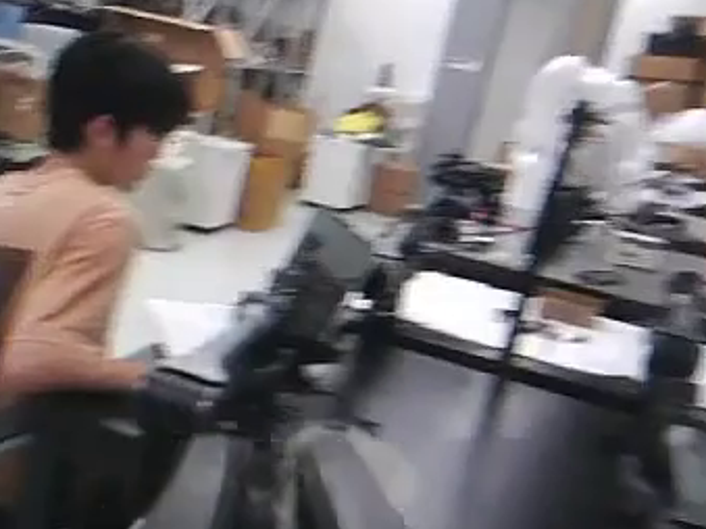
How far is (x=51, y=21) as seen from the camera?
19.454 feet

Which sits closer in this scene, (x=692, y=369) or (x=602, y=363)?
(x=692, y=369)

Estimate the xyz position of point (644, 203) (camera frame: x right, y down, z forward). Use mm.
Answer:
(923, -198, 3353)

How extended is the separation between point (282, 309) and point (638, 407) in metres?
0.902

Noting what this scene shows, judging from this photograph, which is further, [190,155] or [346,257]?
[190,155]

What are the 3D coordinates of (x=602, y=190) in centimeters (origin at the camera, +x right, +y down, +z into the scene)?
(72.6, -21.8, 306.3)

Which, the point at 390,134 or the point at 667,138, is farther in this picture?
the point at 390,134

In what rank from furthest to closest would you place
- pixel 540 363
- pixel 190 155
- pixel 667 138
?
pixel 190 155 → pixel 667 138 → pixel 540 363

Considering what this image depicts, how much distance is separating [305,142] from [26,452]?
4745 mm

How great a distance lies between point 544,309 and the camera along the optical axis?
8.318 ft

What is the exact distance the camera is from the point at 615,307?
2673 millimetres

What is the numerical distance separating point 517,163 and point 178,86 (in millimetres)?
1448

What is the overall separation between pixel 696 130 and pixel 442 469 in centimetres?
327.8

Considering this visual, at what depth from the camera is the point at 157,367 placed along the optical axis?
1156mm

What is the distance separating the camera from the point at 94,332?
1557 millimetres

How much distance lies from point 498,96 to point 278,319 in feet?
17.451

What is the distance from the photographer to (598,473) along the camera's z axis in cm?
164.6

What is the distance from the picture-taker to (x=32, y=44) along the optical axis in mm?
5334

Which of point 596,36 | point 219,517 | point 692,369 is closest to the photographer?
point 219,517

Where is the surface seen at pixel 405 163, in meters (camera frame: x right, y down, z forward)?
(0.337, -0.659, 6.698)

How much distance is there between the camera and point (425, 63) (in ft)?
21.981

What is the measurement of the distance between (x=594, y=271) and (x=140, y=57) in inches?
64.50

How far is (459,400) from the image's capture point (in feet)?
6.045
